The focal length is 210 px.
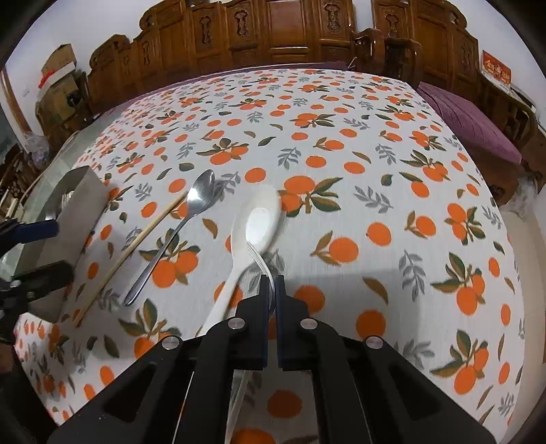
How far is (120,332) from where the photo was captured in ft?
0.416

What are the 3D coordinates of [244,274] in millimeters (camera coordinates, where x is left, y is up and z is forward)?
(19, -31, 145)

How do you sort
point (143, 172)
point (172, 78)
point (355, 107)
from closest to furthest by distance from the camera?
point (143, 172) → point (355, 107) → point (172, 78)

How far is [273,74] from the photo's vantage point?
16.04 inches

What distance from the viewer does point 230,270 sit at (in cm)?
14.9

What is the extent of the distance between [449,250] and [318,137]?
0.605 feet

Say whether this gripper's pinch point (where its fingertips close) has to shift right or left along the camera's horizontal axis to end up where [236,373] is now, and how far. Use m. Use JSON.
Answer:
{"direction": "left", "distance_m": 0.023}

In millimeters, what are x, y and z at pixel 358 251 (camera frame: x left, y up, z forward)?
(-64, -16, 144)

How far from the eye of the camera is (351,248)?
0.146 metres

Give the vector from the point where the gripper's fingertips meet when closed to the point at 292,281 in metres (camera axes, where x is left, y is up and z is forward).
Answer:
(-0.013, 0.002, 0.010)

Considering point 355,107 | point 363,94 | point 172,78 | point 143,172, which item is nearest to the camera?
point 143,172

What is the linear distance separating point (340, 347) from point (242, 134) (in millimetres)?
255

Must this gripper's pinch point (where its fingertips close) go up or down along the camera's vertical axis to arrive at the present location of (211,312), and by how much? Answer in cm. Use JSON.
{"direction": "down", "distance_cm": 1.9}

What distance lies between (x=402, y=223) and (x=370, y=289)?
0.066 metres

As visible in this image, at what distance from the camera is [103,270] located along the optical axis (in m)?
0.162

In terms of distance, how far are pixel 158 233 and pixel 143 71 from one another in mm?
1570

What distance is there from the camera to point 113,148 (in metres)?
0.322

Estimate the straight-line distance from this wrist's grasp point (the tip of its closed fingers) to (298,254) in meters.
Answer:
0.033

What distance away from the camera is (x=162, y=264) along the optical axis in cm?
15.8

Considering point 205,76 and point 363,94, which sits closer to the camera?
point 363,94

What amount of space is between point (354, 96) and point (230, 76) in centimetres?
34.4

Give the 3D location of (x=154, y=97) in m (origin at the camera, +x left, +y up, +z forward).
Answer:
(0.368, 0.419, 0.487)

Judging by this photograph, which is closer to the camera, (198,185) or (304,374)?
(304,374)

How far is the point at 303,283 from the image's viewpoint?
13.7cm

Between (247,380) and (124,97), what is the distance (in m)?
1.874

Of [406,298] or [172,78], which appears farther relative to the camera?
[172,78]

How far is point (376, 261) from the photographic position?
138 millimetres
